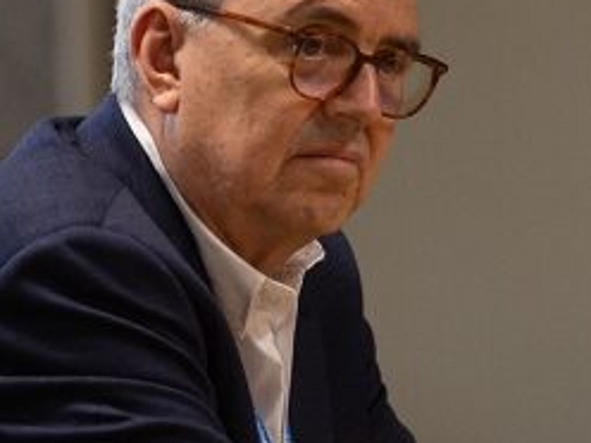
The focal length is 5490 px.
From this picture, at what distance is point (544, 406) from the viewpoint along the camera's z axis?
13.1m

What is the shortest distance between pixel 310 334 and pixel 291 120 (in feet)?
1.73

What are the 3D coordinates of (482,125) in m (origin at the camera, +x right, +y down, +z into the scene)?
(0.44, -0.23, 13.06)

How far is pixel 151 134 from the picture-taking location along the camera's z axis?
579cm

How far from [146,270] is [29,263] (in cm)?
12

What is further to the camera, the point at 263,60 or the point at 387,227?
the point at 387,227

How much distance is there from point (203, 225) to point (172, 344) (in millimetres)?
520

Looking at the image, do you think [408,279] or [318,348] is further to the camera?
[408,279]

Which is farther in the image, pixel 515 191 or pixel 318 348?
pixel 515 191

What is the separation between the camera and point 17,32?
39.5ft

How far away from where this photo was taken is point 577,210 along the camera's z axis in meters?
13.0

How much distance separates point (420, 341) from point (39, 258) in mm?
7930

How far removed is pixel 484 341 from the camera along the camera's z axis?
13.1 meters

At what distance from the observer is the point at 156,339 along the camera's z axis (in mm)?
5160

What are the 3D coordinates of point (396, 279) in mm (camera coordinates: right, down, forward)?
(242, 140, 13138)

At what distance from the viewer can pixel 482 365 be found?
13.1 metres

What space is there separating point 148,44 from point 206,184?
17cm

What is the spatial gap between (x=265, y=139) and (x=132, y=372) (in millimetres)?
576

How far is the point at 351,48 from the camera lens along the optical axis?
223 inches

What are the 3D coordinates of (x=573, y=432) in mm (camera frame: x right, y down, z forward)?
(660, 502, 13075)

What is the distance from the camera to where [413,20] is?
577 cm
